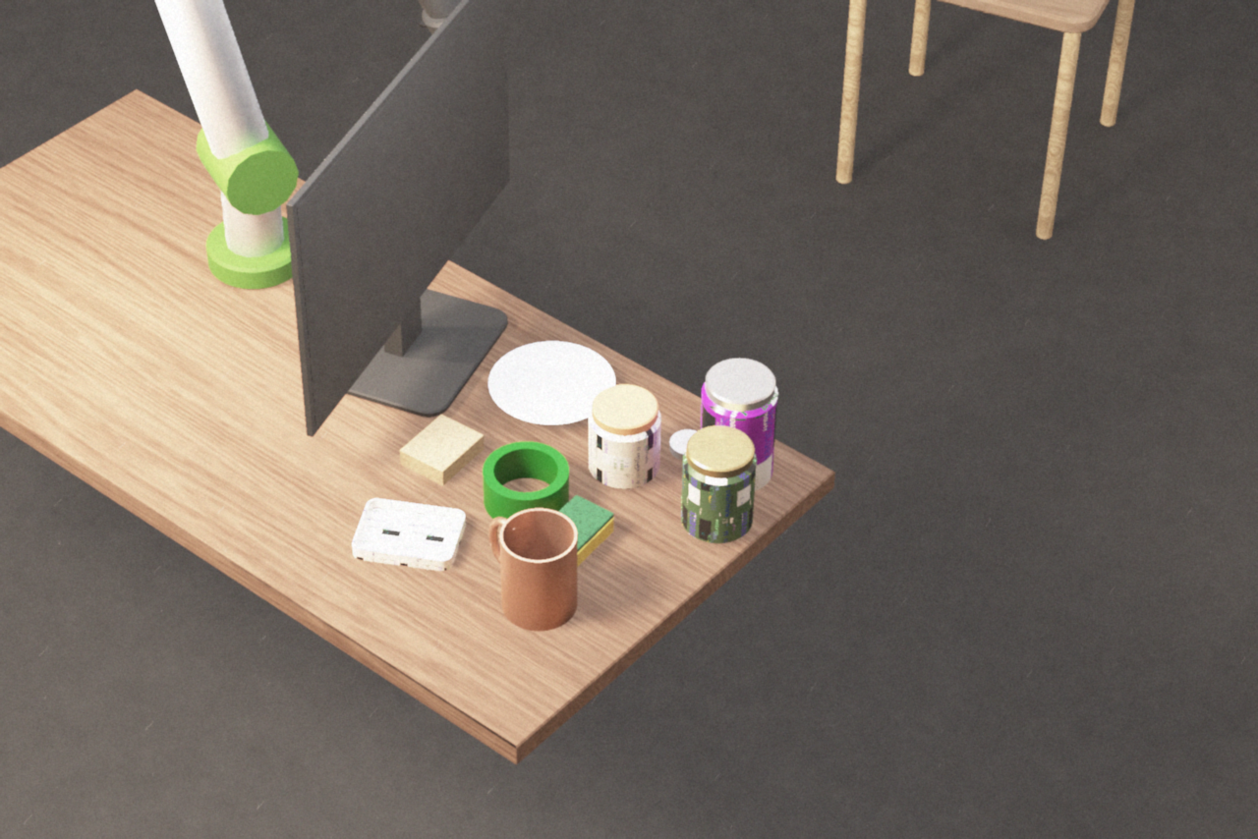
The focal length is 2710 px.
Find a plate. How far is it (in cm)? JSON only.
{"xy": [549, 382], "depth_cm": 336.7}
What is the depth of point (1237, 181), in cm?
493.8
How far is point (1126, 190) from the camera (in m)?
4.914
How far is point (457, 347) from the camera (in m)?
3.407
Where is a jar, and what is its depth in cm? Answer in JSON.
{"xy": [624, 436], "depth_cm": 317.3}
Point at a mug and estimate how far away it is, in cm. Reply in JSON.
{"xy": [537, 568], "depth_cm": 298.8}
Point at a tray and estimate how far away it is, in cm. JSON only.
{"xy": [409, 534], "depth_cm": 316.3}
